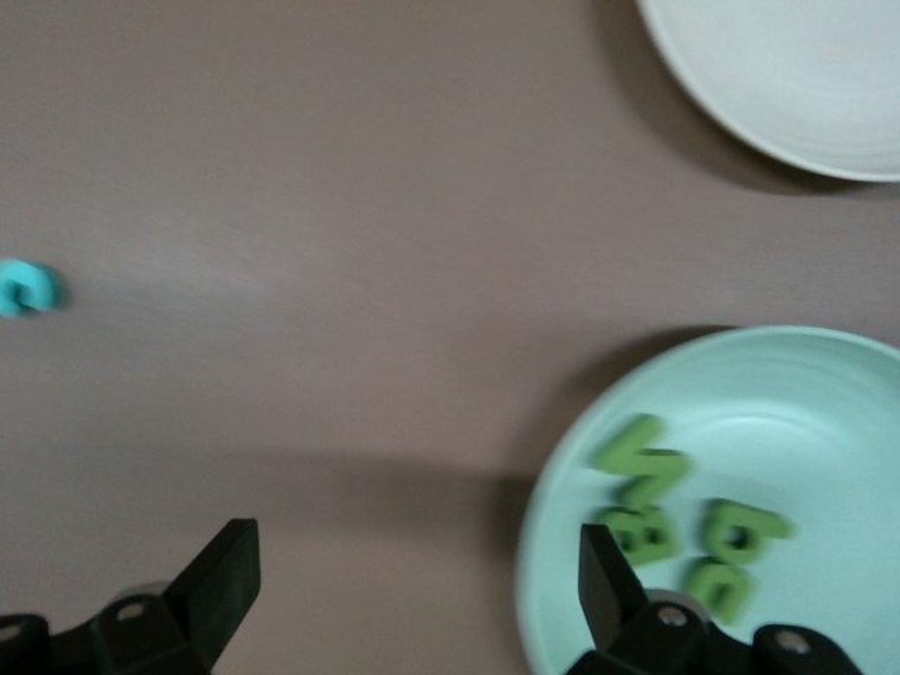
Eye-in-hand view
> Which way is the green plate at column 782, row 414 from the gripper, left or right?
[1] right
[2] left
1
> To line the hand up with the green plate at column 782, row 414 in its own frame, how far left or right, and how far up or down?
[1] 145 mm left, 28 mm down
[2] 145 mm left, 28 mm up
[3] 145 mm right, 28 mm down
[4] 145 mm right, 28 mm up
4
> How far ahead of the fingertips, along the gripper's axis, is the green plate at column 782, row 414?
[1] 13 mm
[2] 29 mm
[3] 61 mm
3
